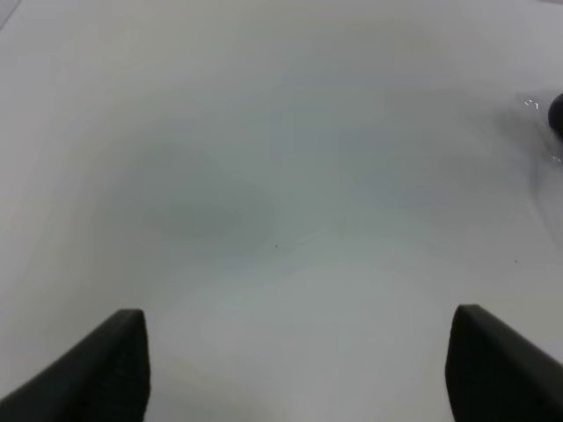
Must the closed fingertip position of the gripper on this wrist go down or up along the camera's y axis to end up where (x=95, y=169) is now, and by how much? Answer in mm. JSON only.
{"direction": "up", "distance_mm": 66}

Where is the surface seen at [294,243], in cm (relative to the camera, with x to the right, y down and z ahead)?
(0.6, 2.1, 39.7)

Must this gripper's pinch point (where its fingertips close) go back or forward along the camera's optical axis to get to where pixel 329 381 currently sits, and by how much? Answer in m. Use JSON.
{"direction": "forward", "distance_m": 0.211}

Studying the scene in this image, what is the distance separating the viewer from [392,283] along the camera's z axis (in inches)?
15.09

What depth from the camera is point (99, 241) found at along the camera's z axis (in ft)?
1.257

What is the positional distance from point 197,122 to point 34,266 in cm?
18.0

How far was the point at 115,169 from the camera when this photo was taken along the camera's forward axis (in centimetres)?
42.6

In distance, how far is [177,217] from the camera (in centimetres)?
40.2

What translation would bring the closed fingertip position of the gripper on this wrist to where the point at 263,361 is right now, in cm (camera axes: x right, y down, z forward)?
(-1.8, 6.3, 21.5)

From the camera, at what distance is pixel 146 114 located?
467 mm

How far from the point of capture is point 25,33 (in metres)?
0.523

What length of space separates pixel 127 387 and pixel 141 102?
0.397 m

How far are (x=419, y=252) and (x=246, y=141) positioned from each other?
171 mm

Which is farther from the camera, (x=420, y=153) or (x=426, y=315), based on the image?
(x=420, y=153)

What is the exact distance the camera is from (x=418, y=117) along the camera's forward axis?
496 millimetres

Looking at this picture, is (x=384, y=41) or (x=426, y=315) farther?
(x=384, y=41)

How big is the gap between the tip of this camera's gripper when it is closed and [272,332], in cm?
23.3

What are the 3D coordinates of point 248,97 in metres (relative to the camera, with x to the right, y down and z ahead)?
(-0.035, -0.108, 0.493)

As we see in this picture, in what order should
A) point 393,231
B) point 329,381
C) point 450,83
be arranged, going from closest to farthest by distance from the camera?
1. point 329,381
2. point 393,231
3. point 450,83

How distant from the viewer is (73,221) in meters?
0.391

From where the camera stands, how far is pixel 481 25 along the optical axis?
600 millimetres

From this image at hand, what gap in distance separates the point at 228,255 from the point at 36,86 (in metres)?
0.247

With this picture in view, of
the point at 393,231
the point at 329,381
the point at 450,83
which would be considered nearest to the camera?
the point at 329,381

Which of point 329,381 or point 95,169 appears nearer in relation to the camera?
point 329,381

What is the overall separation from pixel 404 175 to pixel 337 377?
18.9 cm

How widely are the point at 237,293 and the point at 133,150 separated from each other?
158 mm

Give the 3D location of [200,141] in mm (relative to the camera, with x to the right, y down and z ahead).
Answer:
(-73, -62, 453)
